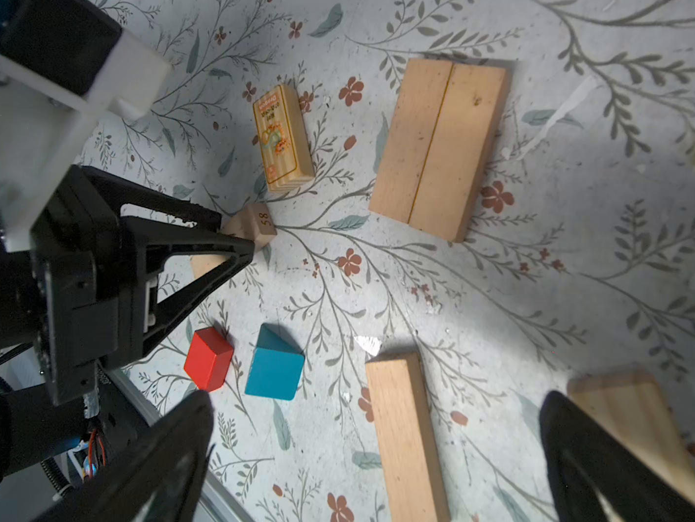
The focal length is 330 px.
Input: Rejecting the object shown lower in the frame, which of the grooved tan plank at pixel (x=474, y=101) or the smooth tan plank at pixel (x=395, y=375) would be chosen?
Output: the grooved tan plank
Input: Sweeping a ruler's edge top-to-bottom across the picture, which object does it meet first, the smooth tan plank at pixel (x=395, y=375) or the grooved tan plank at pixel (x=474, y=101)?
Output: the grooved tan plank
